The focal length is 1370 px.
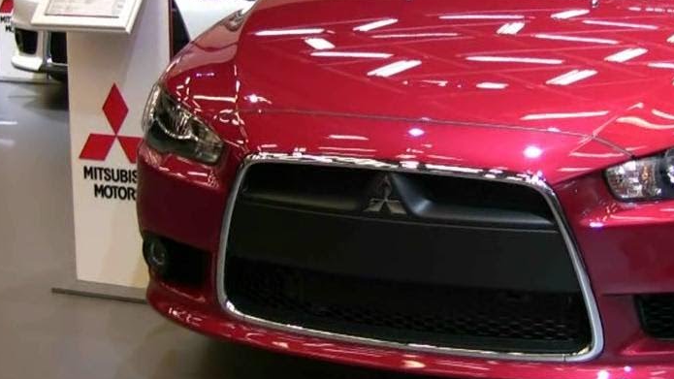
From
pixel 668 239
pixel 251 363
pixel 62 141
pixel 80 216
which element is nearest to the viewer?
pixel 668 239

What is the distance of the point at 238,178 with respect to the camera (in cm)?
297

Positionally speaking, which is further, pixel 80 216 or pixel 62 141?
pixel 62 141

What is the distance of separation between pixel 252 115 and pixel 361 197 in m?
0.33

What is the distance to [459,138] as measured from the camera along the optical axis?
9.18 ft

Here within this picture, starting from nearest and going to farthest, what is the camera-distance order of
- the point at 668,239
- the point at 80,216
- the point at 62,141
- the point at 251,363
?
the point at 668,239
the point at 251,363
the point at 80,216
the point at 62,141

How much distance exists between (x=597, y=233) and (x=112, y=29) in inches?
67.3

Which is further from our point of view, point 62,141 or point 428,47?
point 62,141

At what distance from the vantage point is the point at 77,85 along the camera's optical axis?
13.4 feet

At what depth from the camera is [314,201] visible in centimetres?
291

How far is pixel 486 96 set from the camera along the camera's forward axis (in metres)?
2.92

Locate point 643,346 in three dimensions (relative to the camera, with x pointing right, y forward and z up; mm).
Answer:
(638, 2839, -327)

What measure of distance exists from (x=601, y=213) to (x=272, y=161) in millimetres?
703

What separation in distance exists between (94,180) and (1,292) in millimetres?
461

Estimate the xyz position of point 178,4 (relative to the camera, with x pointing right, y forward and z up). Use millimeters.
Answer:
(-706, 6106, 828)

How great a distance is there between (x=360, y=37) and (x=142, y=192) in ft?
2.09

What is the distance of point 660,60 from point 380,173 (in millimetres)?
708

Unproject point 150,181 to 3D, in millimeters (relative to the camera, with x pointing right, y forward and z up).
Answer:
(-433, 3204, 19)

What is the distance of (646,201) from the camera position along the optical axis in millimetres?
2743

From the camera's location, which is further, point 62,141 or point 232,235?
point 62,141

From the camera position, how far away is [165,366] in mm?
3565

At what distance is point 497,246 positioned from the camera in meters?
2.77

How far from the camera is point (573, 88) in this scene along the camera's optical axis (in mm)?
2928
